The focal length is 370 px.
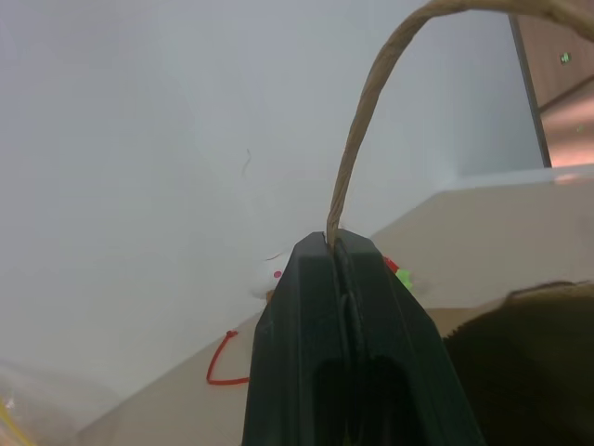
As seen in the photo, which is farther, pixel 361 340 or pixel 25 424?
pixel 25 424

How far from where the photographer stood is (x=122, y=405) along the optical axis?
529mm

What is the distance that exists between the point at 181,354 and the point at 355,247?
571 mm

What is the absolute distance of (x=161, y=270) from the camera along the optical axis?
57.0 cm

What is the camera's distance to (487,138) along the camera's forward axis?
3.117 feet

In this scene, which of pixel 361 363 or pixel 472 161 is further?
pixel 472 161

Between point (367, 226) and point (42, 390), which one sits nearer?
point (42, 390)

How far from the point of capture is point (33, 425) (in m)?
0.481

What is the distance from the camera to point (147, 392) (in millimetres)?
536

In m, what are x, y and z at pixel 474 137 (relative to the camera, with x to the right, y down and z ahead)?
(0.447, -0.223, 0.926)

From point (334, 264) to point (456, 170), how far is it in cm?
91.2

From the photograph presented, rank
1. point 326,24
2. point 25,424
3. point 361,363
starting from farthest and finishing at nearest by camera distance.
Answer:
1. point 326,24
2. point 25,424
3. point 361,363

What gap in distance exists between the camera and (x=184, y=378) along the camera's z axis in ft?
1.757

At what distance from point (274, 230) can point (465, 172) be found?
535 mm

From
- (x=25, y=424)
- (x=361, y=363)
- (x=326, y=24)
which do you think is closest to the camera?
(x=361, y=363)

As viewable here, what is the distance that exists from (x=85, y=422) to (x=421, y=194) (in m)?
0.749

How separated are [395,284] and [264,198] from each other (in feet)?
1.954

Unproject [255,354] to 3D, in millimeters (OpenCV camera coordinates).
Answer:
(-7, 23, 65)

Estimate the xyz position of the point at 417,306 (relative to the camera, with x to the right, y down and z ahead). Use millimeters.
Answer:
(21, 14, 66)

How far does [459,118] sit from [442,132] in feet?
0.243

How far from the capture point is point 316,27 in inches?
29.52

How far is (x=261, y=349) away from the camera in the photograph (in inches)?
2.56

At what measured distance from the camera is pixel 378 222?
78.4 centimetres
